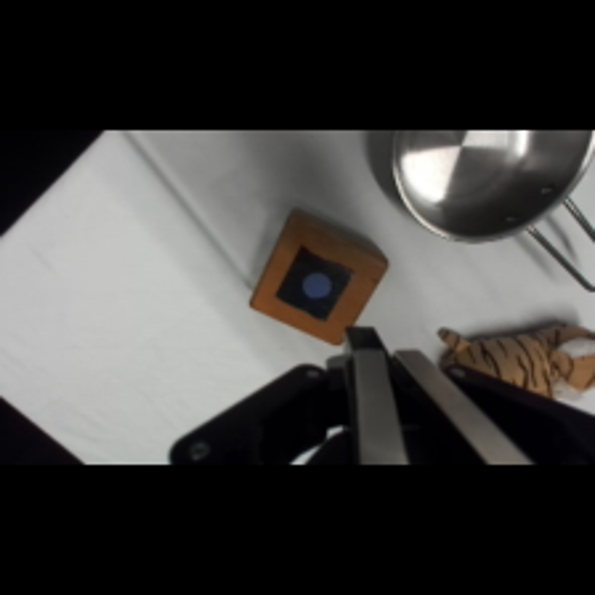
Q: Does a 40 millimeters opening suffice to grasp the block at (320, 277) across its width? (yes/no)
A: no
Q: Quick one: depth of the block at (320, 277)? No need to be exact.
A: 0.26 meters
